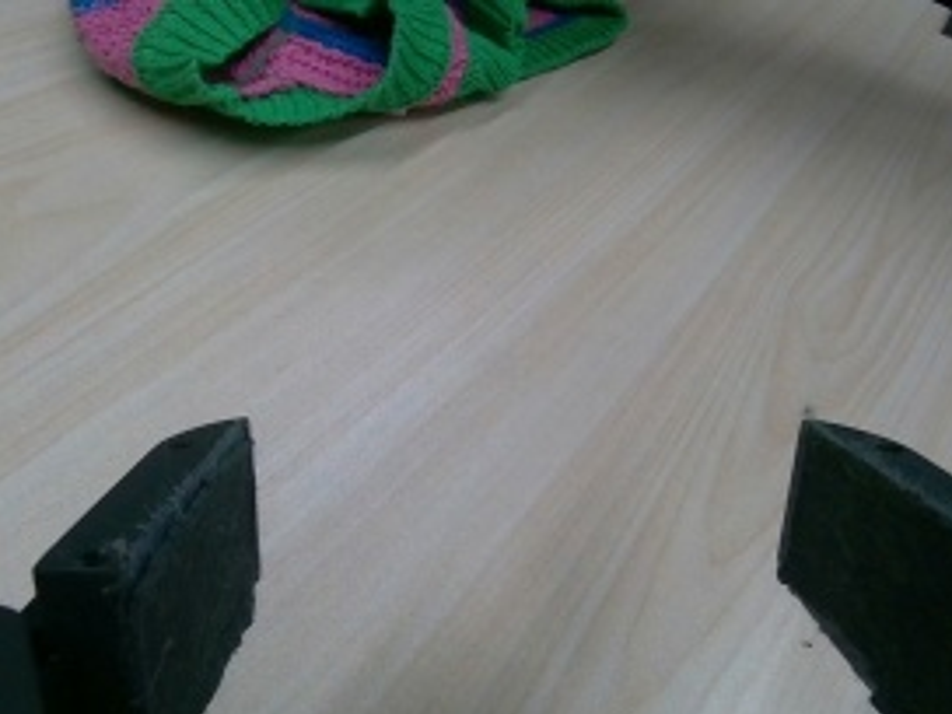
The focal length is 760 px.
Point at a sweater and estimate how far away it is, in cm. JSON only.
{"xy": [327, 54], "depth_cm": 22.9}
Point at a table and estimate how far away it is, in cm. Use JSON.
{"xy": [449, 404], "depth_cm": 17.8}
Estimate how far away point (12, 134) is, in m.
0.204
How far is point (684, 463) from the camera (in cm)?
18.0
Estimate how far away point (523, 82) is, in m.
0.270
